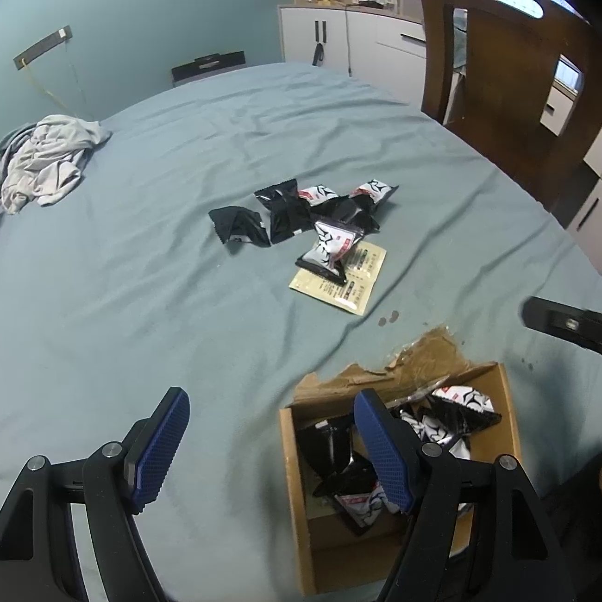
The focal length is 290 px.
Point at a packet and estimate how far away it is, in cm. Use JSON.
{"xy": [241, 224], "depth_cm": 29.1}
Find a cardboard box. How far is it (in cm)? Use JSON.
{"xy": [316, 400], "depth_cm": 16.1}
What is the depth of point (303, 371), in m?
0.241
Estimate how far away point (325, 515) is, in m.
0.187
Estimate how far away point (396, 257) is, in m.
0.288
